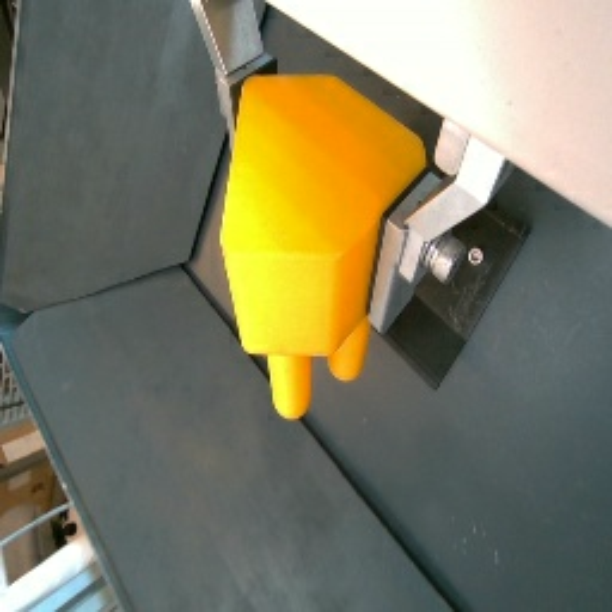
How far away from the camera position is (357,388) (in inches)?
13.90

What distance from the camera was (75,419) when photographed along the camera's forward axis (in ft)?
1.332

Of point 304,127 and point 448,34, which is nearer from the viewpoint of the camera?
point 448,34

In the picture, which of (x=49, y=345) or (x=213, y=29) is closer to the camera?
(x=213, y=29)

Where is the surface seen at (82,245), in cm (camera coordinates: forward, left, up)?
(44.0, 25.8, 5.4)

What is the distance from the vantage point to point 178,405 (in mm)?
400

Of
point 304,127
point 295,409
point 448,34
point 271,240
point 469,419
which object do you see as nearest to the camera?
point 448,34

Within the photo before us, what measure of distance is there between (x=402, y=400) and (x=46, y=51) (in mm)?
424

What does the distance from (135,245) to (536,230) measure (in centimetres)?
40.9

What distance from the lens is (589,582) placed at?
0.868 ft

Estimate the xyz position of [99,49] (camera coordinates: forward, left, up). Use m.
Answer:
(0.365, 0.198, 0.191)

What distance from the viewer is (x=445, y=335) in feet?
0.956

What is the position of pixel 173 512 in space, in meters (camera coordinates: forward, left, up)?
(0.360, 0.122, -0.151)

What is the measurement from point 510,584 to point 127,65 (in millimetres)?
493

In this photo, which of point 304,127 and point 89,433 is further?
point 89,433

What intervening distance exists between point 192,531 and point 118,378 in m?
0.158

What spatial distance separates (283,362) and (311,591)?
0.813 ft

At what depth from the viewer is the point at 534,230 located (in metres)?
0.263

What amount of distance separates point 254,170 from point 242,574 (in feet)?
1.022

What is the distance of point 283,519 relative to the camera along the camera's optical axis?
1.144 ft

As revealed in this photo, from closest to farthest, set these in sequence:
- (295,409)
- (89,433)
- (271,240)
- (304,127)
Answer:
(271,240)
(304,127)
(295,409)
(89,433)

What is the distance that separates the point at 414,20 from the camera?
0.232ft

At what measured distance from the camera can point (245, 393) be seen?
398 millimetres
